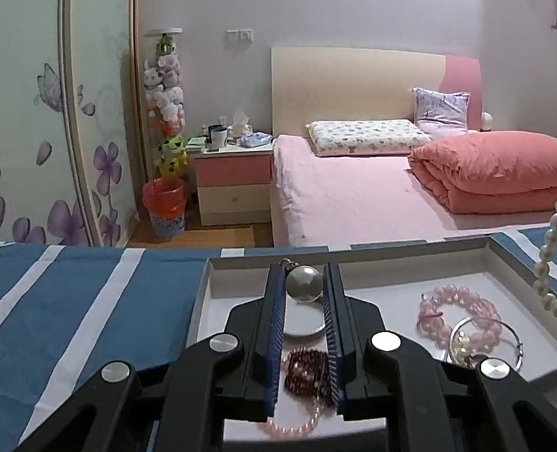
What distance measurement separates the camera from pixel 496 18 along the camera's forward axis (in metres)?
1.91

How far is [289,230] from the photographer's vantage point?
1.20 metres

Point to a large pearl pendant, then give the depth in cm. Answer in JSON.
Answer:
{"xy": [303, 284], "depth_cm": 12.1}

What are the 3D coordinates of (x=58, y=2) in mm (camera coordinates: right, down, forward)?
(-940, -875, 1034)

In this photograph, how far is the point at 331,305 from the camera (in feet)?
0.33

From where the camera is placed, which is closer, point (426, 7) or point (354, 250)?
point (354, 250)

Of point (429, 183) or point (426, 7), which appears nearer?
point (429, 183)

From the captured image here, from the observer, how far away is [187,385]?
67 mm

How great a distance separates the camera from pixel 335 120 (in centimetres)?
213.6

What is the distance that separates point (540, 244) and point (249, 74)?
6.583ft

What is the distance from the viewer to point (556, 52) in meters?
2.01

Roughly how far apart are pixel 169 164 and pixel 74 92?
84.6cm

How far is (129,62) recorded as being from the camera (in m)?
1.89

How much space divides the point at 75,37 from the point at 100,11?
34.1 cm

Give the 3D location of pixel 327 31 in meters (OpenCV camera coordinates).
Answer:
(0.298, -1.211, 1.963)

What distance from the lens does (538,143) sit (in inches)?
44.81

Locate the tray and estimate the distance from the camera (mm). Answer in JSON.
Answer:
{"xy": [527, 300], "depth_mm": 291}

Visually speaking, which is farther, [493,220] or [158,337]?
[493,220]

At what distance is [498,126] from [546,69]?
72.8cm

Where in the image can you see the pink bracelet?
[459,309]
